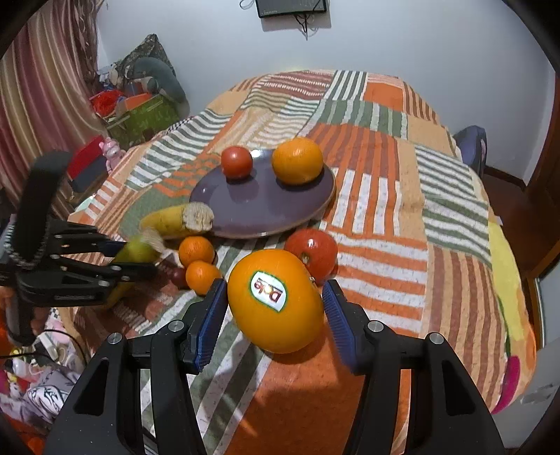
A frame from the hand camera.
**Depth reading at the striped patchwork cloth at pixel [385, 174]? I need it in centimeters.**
26.9

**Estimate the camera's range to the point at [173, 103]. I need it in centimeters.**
133.6

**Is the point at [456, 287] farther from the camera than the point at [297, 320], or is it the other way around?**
point at [456, 287]

